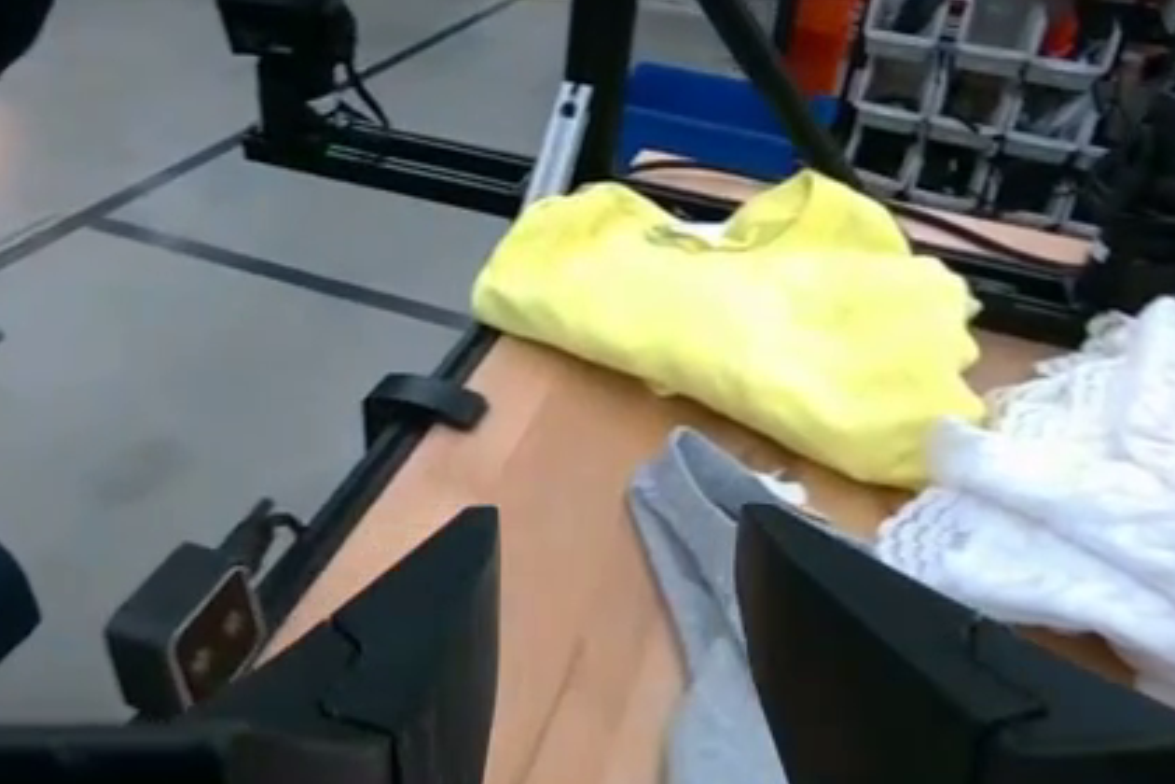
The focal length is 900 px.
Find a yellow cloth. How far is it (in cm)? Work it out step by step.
Pixel: (781, 320)
Edges: (537, 201), (960, 378)
Apparent size = √((960 - 537)² + (378 - 201)²) = 459 px
Actual size ≈ 26.4 cm
Distance from the camera = focal length × actual size / apparent size = 900 × 26.4 / 459 = 51.8 cm
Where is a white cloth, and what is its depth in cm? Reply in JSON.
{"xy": [1173, 511], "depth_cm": 34.0}
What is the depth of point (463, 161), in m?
0.69
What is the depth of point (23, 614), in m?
0.75
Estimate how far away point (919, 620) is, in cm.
7.3
